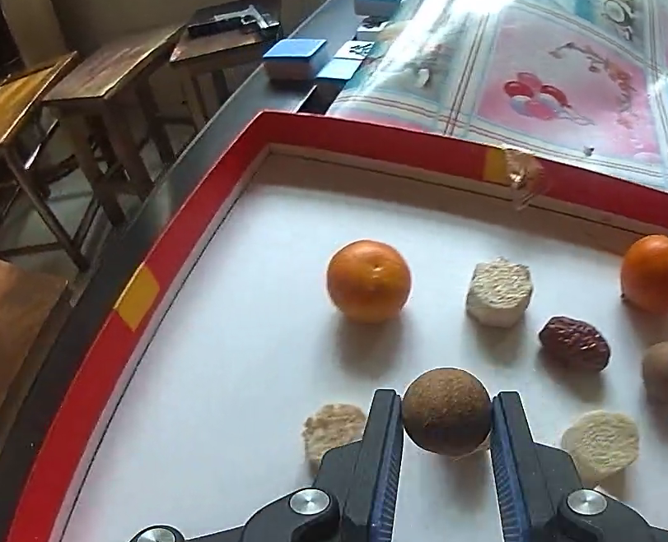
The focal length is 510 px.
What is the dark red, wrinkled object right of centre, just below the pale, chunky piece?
It looks like a dried date.

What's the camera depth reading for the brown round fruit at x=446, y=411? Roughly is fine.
109 mm

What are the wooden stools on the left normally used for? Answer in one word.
Sitting

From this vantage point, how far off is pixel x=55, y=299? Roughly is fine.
649 mm

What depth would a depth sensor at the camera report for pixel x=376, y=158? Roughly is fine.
267 mm

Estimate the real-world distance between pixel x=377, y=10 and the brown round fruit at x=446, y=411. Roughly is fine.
373 mm

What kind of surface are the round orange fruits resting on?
They are on a white surface with a raised red border.

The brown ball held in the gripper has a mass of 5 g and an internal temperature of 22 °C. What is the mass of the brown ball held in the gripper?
5 g

